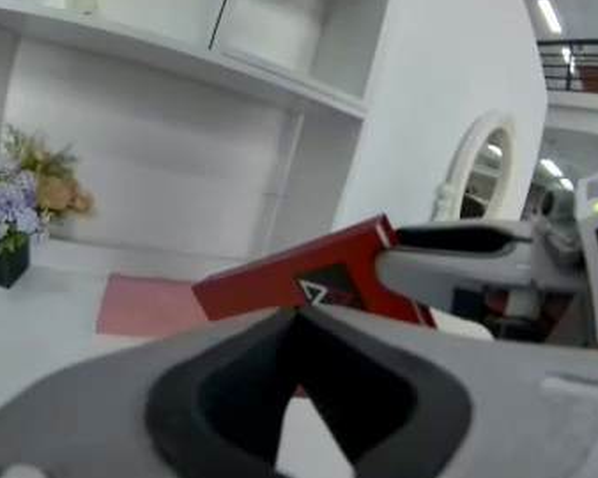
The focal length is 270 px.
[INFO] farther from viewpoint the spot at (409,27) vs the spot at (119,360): The spot at (409,27)
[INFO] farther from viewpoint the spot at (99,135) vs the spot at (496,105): The spot at (496,105)
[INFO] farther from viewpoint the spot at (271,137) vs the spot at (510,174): The spot at (510,174)
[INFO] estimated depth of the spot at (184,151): 21.4 inches
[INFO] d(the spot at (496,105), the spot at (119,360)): 59.1 inches
